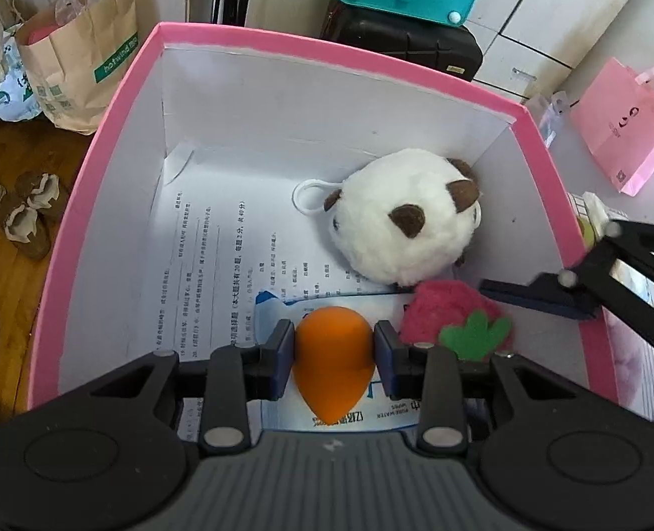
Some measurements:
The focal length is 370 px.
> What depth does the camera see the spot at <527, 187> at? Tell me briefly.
The spot at <527, 187> sits 17.9 centimetres from the camera.
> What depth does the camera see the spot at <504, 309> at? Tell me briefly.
The spot at <504, 309> sits 19.2 centimetres from the camera.
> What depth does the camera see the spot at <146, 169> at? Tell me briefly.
The spot at <146, 169> sits 16.8 centimetres from the camera.
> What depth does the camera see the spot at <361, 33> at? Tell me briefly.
The spot at <361, 33> sits 63.6 centimetres from the camera.
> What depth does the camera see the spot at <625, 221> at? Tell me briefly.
The spot at <625, 221> sits 11.2 centimetres from the camera.
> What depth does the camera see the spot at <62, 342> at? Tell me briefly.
The spot at <62, 342> sits 8.6 centimetres from the camera.
